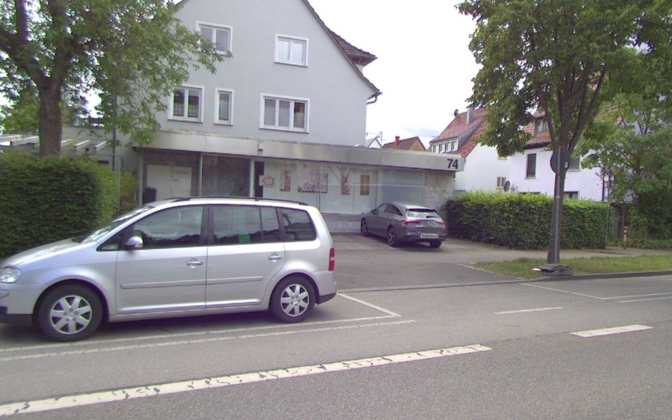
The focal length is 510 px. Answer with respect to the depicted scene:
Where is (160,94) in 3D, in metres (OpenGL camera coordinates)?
(-7.00, 4.42, -20.41)

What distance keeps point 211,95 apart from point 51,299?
16.7 metres

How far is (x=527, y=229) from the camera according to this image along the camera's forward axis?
18385 millimetres

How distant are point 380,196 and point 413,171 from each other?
1867mm

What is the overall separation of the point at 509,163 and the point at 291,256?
39111 mm

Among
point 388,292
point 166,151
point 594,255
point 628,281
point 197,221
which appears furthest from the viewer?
point 166,151

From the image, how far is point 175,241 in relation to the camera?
6.20 meters

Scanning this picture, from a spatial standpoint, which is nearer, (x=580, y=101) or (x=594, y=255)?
(x=580, y=101)

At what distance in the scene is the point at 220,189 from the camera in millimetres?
21324

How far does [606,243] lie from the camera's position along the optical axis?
2236cm

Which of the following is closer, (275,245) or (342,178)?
(275,245)

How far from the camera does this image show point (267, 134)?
22.0 m

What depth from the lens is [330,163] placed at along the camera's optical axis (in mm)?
21133

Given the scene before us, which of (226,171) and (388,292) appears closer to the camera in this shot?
(388,292)

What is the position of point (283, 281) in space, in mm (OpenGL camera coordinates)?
(-697, -911, -6808)

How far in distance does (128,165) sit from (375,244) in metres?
10.5

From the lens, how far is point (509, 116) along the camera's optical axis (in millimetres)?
15196

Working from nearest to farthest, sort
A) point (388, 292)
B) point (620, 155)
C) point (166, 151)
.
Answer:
point (388, 292), point (166, 151), point (620, 155)

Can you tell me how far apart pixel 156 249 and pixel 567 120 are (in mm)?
13860

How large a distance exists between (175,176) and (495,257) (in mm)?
12853

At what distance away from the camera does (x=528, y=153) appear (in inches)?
1710

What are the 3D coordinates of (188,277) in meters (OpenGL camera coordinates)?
(-1.78, -0.79, -6.17)

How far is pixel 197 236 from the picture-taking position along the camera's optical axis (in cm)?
640
